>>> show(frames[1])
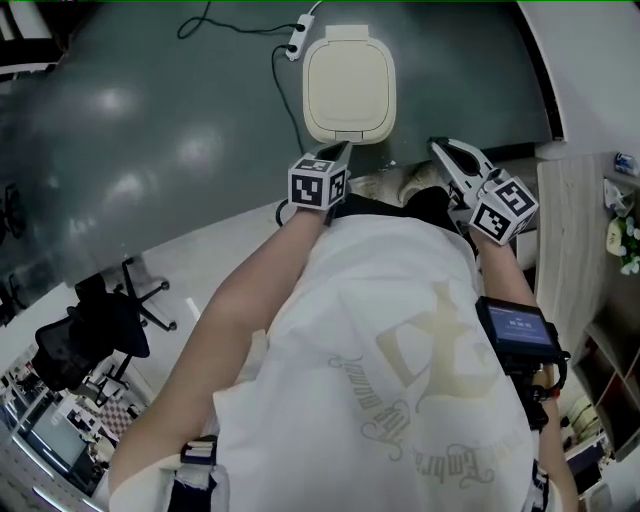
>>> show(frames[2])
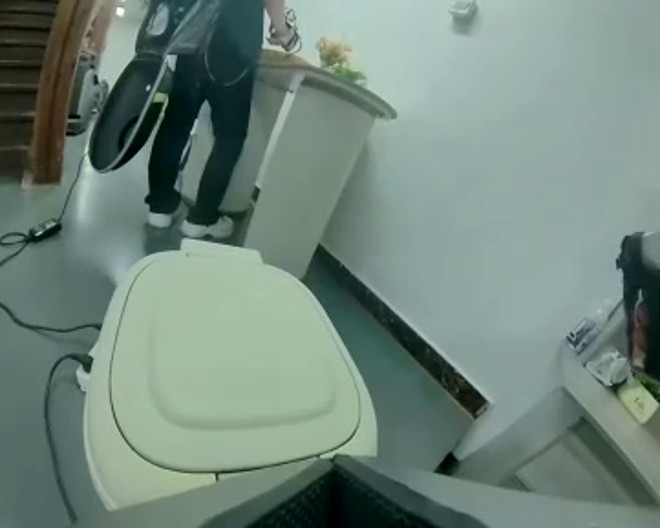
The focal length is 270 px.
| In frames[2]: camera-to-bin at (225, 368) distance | 18.9 cm |
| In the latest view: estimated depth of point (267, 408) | 17.3 cm |
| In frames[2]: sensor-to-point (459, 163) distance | 98.3 cm |
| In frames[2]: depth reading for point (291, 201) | 101.7 cm |
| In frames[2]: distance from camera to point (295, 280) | 34.7 cm |
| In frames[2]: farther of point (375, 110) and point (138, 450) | point (375, 110) |
